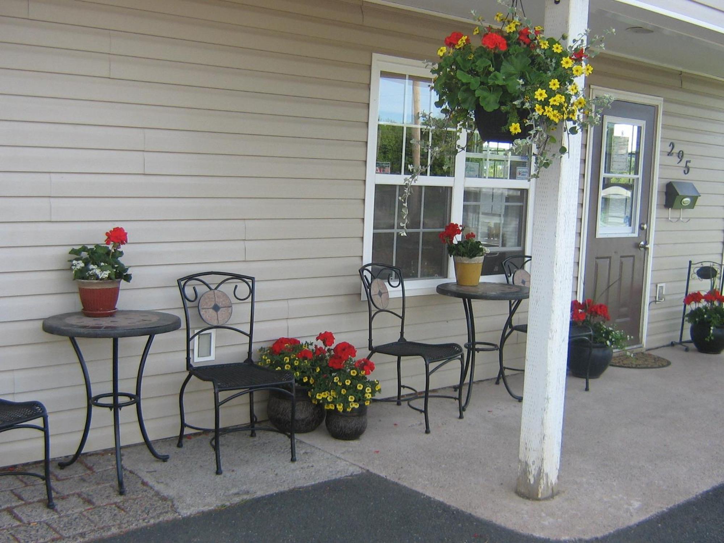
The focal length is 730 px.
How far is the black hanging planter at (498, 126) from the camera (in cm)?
292.0
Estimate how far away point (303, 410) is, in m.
3.814
